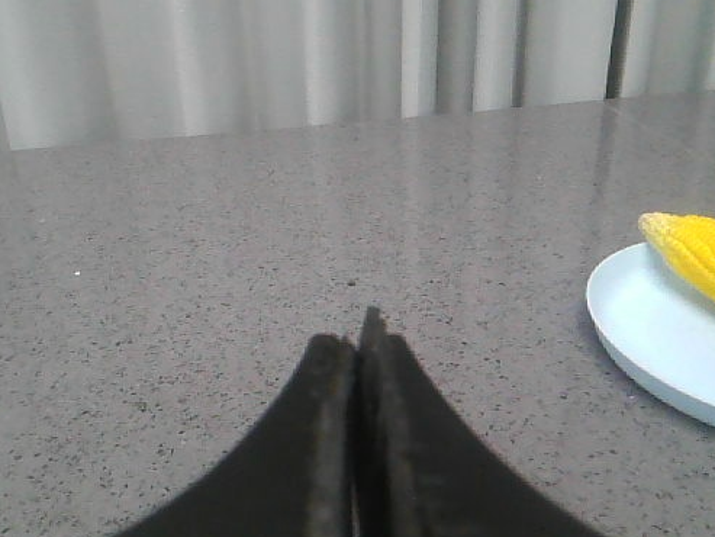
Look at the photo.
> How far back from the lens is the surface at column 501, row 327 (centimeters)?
Approx. 42.0cm
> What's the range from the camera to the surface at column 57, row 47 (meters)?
Approx. 0.683m
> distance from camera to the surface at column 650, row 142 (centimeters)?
Approx. 68.5cm
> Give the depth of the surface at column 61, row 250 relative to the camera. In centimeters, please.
Approx. 52.1cm
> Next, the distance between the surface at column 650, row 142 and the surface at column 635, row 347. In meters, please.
Approx. 0.360m
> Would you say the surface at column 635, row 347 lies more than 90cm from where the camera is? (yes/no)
No
